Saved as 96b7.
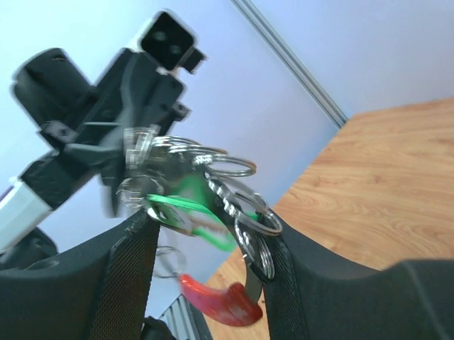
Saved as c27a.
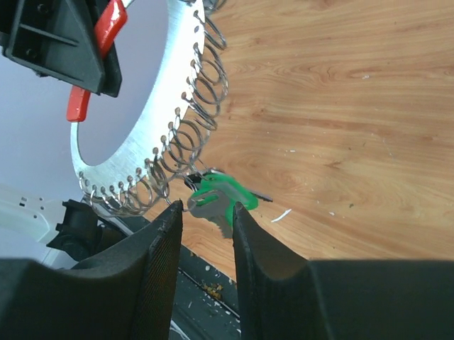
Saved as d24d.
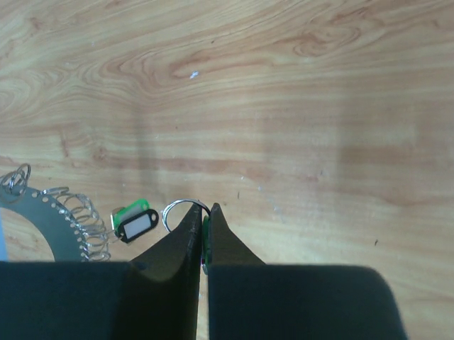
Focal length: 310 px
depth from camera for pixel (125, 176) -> 36.8 cm
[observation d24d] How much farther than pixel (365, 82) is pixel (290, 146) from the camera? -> 3.7 cm
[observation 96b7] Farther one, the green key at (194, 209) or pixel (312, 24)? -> pixel (312, 24)
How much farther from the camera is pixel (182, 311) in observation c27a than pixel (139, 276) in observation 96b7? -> 34.2 cm
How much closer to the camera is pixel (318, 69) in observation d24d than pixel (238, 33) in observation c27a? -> 54.1 cm
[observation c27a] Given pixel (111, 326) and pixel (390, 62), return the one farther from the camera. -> pixel (390, 62)
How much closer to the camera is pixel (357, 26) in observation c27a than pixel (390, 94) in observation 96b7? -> 25.6 cm
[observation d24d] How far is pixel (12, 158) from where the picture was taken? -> 55.5 cm
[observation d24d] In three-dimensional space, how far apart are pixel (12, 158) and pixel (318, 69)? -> 57.7 cm
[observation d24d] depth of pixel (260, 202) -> 26.6 cm
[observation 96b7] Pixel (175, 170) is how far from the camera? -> 12.9 cm
